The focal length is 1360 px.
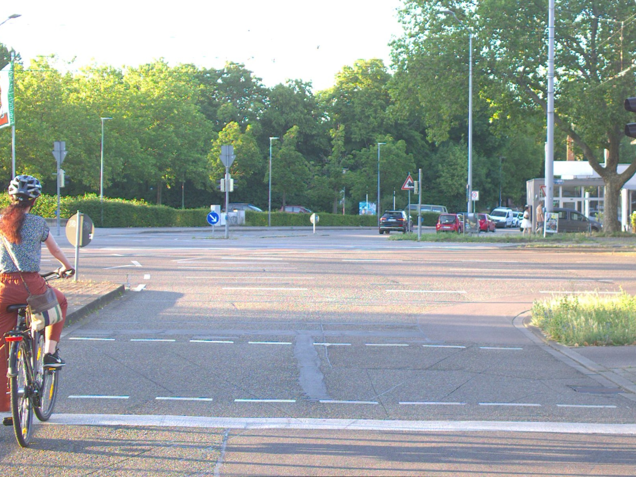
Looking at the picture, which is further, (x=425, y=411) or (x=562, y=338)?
(x=562, y=338)

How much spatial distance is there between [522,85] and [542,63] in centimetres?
138

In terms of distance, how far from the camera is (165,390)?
39.1ft

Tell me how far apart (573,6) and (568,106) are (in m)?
12.0

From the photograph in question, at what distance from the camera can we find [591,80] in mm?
65548

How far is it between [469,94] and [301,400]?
56.1 meters

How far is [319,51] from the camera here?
38363 millimetres

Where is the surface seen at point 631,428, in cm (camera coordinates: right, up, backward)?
(238, -144, -1036)

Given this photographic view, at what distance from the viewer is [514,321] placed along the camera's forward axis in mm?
19898

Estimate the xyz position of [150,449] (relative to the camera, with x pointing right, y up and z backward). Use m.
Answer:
(-1.10, -1.38, -8.97)

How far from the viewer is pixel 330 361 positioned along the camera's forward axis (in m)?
14.4

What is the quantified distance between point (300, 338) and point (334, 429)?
654 cm

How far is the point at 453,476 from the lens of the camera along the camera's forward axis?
27.2 feet

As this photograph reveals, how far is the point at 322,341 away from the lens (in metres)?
16.3

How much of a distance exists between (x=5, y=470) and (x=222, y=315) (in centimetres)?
1107

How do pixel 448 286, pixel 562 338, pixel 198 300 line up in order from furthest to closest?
1. pixel 448 286
2. pixel 198 300
3. pixel 562 338

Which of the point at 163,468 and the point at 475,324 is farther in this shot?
the point at 475,324

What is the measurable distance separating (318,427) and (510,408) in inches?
80.1

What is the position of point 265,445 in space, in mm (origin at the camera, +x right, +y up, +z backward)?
(-358, -1408, -9326)

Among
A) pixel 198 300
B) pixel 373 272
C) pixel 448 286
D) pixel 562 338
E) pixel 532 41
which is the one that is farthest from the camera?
pixel 532 41

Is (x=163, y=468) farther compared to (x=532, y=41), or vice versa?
(x=532, y=41)

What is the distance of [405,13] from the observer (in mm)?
69744

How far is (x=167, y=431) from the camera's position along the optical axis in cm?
972
